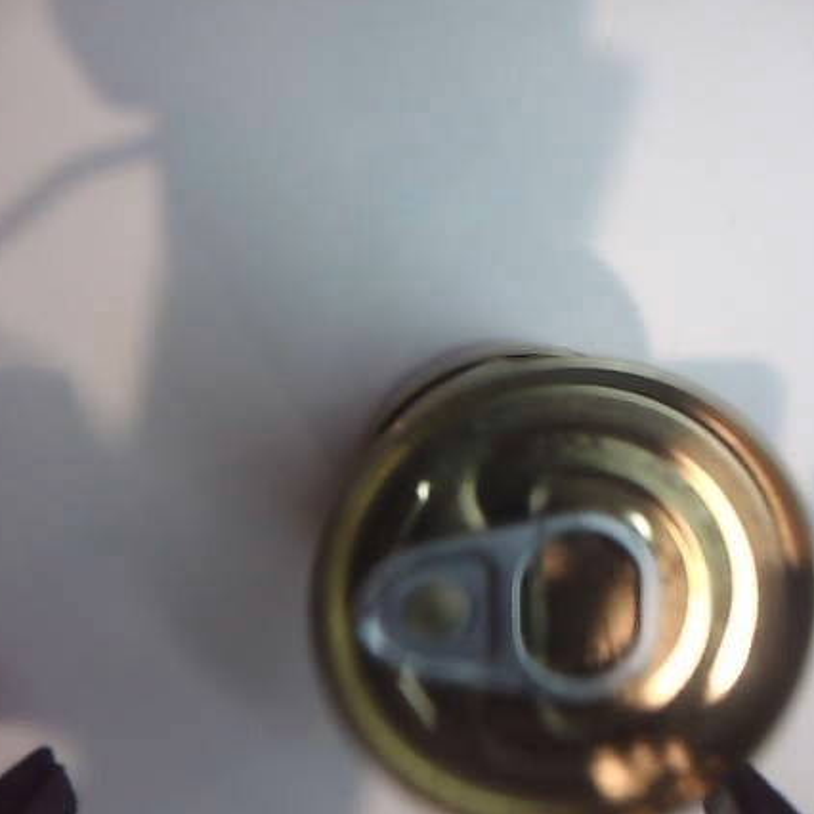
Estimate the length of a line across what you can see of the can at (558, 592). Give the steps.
True span ≈ 5.2 cm
Edge pixels: (346, 490), (784, 702)
Span in pixels = sqrt((784 - 346)^2 + (702 - 490)^2) = 487 px
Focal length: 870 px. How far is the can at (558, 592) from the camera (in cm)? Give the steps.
Depth = focal length * true span / span in pixels = 870 * 5.2 / 487 = 9.3 cm
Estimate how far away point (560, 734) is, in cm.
9.3
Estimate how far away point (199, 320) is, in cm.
15.2
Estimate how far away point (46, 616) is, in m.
0.161
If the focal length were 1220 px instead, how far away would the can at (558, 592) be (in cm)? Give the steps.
Depth = focal length * true span / span in pixels = 1220 * 5.2 / 487 = 13.0 cm
